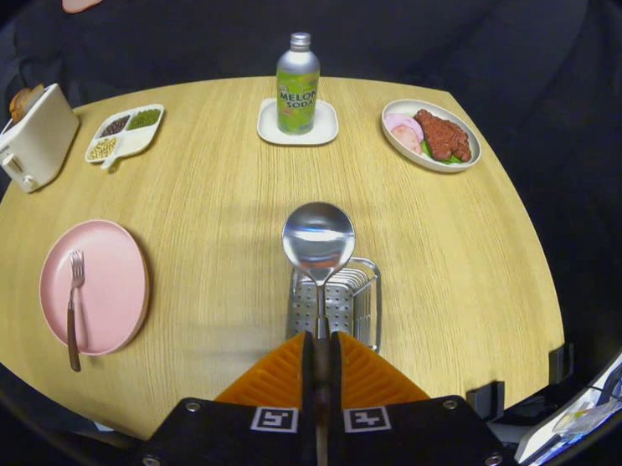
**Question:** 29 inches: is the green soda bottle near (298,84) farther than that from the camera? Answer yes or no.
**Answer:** no

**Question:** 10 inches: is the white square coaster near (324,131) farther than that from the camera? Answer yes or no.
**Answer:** yes

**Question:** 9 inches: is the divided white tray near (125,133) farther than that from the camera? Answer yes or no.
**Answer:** yes

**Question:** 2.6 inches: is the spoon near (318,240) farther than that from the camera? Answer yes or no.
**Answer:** yes

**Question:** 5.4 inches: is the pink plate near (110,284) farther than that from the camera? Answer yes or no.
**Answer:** yes

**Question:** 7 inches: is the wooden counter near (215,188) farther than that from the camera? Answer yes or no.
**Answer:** yes

